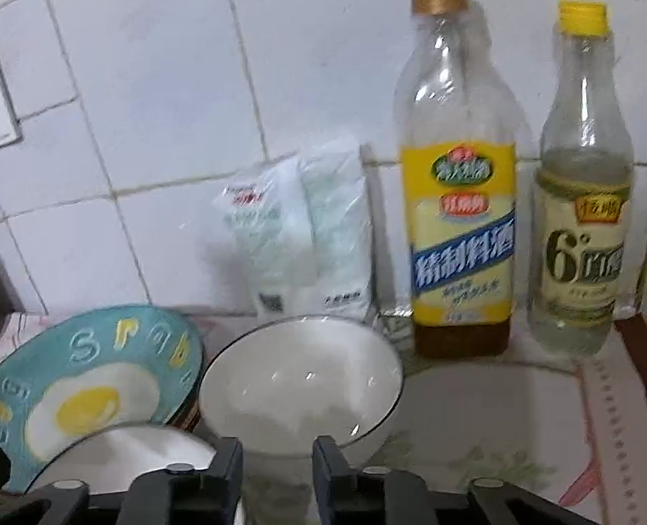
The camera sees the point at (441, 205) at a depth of 318 millimeters.
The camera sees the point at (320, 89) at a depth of 359 millimeters.
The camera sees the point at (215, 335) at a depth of 446 millimeters.
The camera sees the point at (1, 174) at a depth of 444 millimeters.
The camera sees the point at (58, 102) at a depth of 395 millimeters.
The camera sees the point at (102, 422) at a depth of 327 millimeters.
